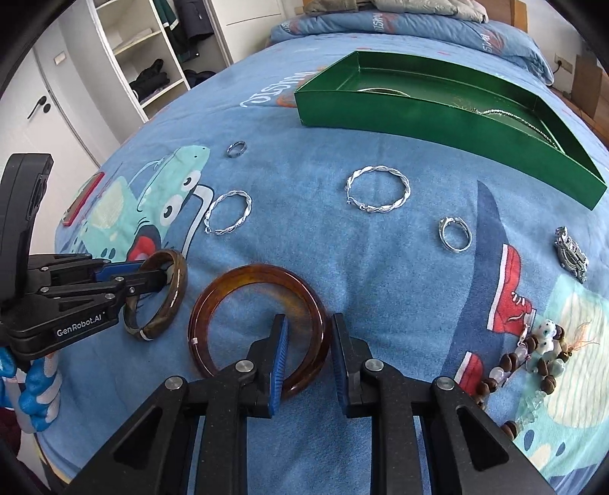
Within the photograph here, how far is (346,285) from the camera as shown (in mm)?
111

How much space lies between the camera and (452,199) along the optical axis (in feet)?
0.389

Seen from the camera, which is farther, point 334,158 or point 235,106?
point 235,106

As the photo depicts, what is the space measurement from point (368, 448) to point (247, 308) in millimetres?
91

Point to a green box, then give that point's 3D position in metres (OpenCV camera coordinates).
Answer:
(381, 110), at (0.053, -0.112, 0.145)

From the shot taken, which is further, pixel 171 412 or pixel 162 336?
pixel 162 336

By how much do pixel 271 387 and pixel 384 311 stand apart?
59 mm

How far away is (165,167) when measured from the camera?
228 millimetres

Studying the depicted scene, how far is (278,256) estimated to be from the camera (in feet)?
0.424

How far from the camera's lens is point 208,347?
113 mm

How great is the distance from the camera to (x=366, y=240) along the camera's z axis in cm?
12.0

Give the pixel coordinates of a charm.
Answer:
[533,354]

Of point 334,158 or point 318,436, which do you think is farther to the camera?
point 334,158

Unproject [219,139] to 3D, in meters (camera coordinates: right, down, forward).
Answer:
(-0.099, -0.133, 0.220)

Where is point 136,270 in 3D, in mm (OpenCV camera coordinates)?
(-144, 9, 155)

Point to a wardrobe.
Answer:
(145, 57)

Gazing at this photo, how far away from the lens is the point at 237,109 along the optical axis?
0.256m

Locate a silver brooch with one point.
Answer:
(571, 253)

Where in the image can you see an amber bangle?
(228, 289)

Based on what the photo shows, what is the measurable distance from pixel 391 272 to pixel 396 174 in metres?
0.068

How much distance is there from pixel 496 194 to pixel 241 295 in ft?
0.563

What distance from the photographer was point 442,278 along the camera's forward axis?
0.329 ft
